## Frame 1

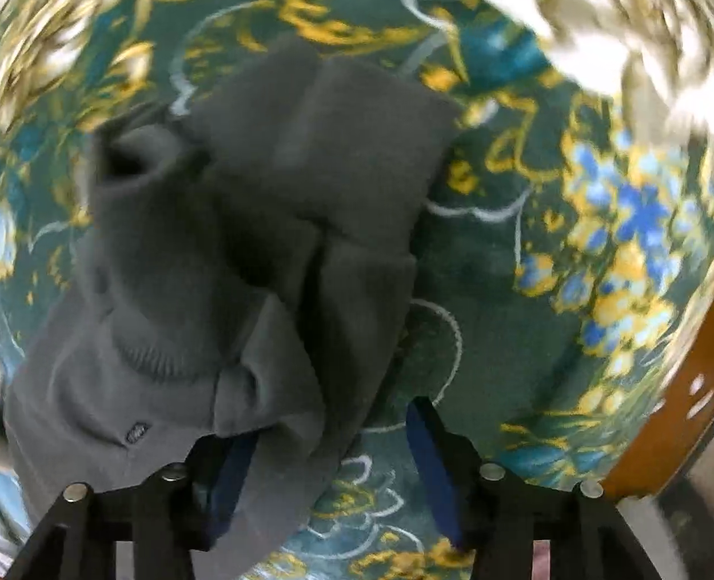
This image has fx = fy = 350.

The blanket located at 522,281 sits 14 cm from the camera.
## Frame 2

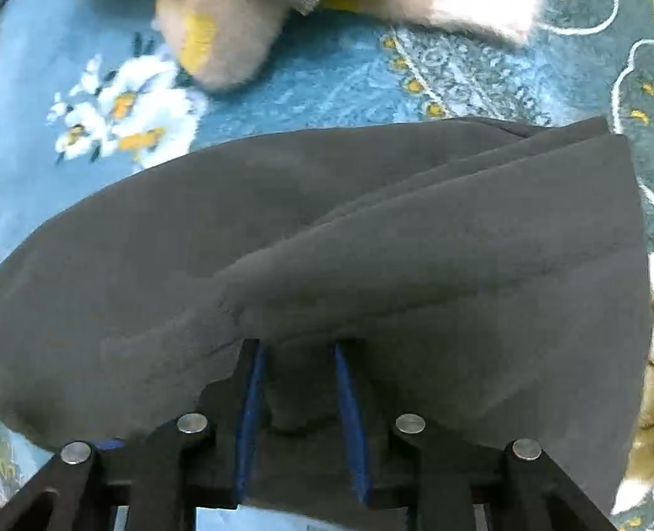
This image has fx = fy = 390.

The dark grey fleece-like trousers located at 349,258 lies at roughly 13 cm from the camera.
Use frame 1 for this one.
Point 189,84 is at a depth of 13 cm.
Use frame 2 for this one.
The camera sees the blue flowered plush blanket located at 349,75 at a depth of 19 cm.
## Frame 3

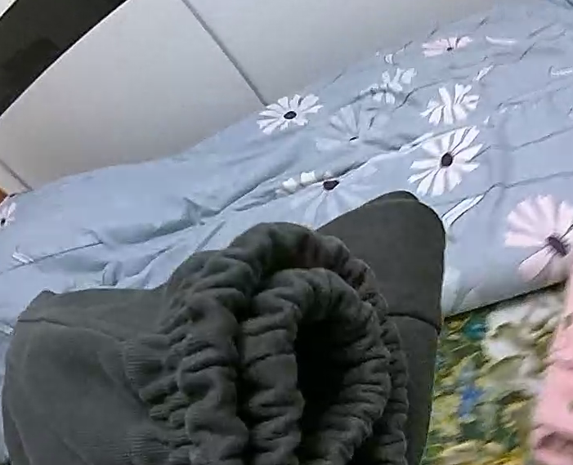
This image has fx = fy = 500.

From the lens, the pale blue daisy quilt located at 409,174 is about 89 cm away.
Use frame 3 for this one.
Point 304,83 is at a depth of 184 cm.
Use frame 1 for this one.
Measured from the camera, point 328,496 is 17 cm away.
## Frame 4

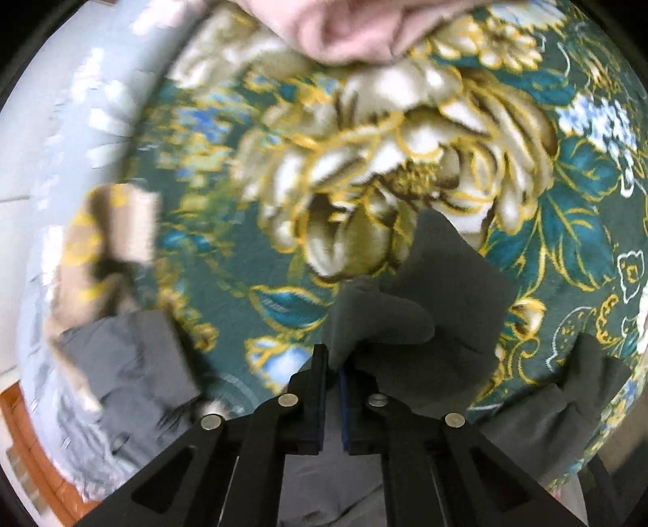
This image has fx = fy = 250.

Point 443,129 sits 14 cm from the camera.
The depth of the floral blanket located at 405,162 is 15 cm.
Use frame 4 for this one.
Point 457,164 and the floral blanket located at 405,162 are 4 cm apart.
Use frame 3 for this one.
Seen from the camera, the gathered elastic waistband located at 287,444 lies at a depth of 9 cm.
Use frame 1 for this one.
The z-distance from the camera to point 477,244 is 13 cm.
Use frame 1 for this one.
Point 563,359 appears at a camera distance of 14 cm.
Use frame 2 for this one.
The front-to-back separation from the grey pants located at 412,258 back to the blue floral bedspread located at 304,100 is 6 cm.
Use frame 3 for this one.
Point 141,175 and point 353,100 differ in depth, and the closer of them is point 353,100.
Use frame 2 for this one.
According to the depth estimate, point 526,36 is 15 cm from the camera.
